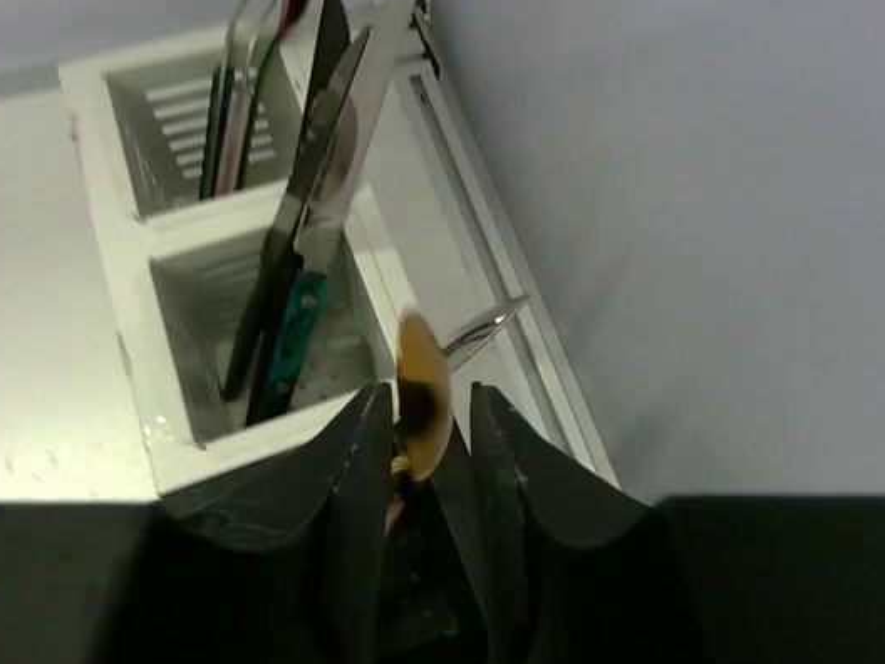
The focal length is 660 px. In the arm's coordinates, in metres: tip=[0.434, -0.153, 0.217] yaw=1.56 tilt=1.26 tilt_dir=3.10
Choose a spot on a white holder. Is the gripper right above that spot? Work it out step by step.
White holder: at (114, 240)
Spot straight below the gripper: (427, 400)
Gap right in the picture ≈ -0.112 m
Gap up in the picture ≈ 0.082 m
Picture right, in the arm's axes = (cos(yaw), sin(yaw)) = (cos(1.56), sin(1.56)) = (0.011, 1.000)
Picture up, in the arm's axes = (-sin(yaw), cos(yaw)) = (-1.000, 0.011)
Move = gap right × picture right + gap up × picture up = -0.112 × (0.011, 1.000) + 0.082 × (-1.000, 0.011) = (-0.083, -0.111) m
Target = tip + move = (0.434, -0.153) + (-0.083, -0.111) = (0.351, -0.264) m
Distance to move = √((-0.083)² + (-0.111)²) = 0.139 m
Lined up (within 0.02 m)? 0.139 ≥ 0.02, so no
